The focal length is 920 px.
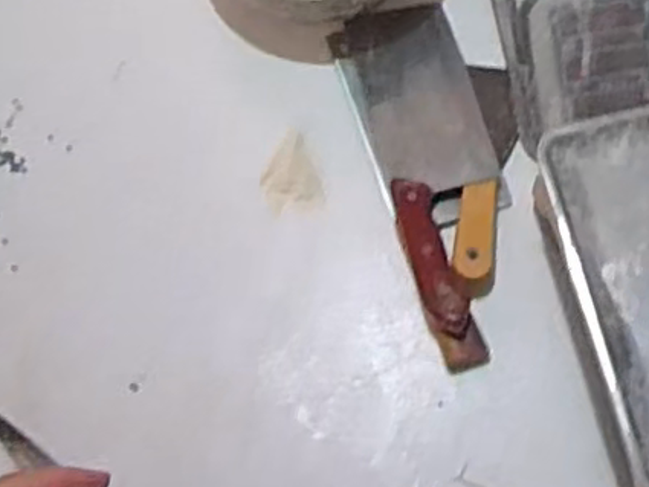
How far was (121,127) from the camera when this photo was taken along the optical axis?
0.76m

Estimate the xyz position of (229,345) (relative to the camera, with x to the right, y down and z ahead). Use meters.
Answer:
(-0.067, 0.076, 0.697)

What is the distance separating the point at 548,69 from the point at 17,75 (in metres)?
0.43

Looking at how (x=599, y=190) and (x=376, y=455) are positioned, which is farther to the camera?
(x=376, y=455)

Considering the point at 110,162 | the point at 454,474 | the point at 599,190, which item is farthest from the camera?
the point at 110,162

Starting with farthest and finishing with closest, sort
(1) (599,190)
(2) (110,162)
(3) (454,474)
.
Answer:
(2) (110,162), (3) (454,474), (1) (599,190)

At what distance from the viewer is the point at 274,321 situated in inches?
27.54

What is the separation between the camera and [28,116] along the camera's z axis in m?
0.77

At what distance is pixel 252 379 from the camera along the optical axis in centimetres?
68.4

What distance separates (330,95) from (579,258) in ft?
0.87

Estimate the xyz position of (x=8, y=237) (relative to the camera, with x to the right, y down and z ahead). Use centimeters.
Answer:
(-23.8, -0.5, 74.3)

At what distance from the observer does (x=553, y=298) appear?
66.2cm

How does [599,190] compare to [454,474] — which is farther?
[454,474]

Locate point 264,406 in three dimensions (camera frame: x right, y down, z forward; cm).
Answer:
(-4.0, 11.7, 67.6)

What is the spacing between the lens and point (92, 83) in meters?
0.77

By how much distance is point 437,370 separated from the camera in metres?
0.66

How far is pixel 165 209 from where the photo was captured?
28.96 inches

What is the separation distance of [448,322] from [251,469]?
0.563ft

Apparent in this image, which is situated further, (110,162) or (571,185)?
(110,162)

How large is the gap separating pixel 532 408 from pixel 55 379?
343mm

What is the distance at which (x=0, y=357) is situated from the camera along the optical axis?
2.327 ft

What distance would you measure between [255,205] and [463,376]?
0.21m

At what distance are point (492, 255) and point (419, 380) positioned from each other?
107 mm
